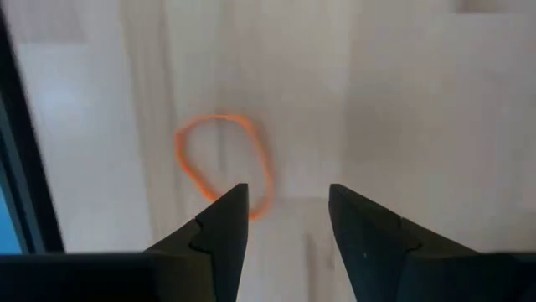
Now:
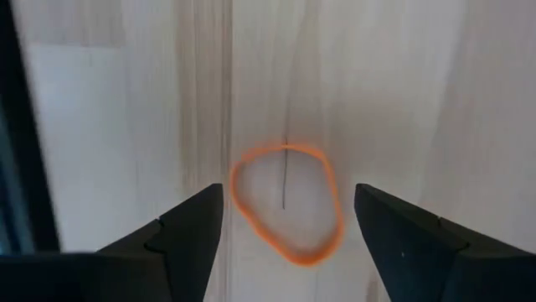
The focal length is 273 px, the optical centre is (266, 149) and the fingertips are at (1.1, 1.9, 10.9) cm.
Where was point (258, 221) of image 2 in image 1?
[203, 184]
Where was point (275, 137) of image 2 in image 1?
[210, 108]
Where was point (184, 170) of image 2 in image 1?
[140, 140]
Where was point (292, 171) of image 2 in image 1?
[227, 137]
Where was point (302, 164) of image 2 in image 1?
[235, 130]
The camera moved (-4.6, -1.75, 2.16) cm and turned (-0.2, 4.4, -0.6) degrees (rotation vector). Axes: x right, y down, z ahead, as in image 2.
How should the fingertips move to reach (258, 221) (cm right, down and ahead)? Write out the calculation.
In image 1: (203, 184)
Lens distortion: small
Corrected for the turn = (203, 184) rotated by (0.2, -4.4, 0.6) degrees = (180, 183)
Disparity in x = 180 − 258 = -78 px
Pixels from centre = 180 − 266 = -86 px
Depth = (focal length × move right − pixels from centre × move ahead) ÷ disparity = (273 × (-4.6) − (-86) × 2.16) ÷ (-78) = (-1255.8 − (-185.76)) ÷ (-78) = -1070.04 ÷ (-78) = 13.7 cm
Right of the camera = (x − centre x) × depth ÷ focal length = (258 − 266) × 13.7 ÷ 273 = -0.4 cm
Down from the camera = (y − centre y) × depth ÷ focal length = (221 − 149) × 13.7 ÷ 273 = 3.6 cm
Offset = (right, down, depth) − fingertips = (-0.4, 3.6, 13.7) − (1.1, 1.9, 10.9) = (-1.5, 1.7, 2.8) cm
Between the fingers? no
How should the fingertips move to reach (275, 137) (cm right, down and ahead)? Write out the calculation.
In image 1: (210, 108)
Lens distortion: small
Corrected for the turn = (210, 108) rotated by (0.2, -4.4, 0.6) degrees = (188, 106)
Disparity in x = 188 − 275 = -87 px
Pixels from centre = 188 − 266 = -78 px
Depth = (focal length × move right − pixels from centre × move ahead) ÷ disparity = (273 × (-4.6) − (-78) × 2.16) ÷ (-87) = (-1255.8 − (-168.48)) ÷ (-87) = -1087.32 ÷ (-87) = 12.5 cm
Right of the camera = (x − centre x) × depth ÷ focal length = (275 − 266) × 12.5 ÷ 273 = 0.4 cm
Down from the camera = (y − centre y) × depth ÷ focal length = (137 − 149) × 12.5 ÷ 273 = -0.5 cm
Offset = (right, down, depth) − fingertips = (0.4, -0.5, 12.5) − (1.1, 1.9, 10.9) = (-0.7, -2.4, 1.6) cm
Between the fingers? no
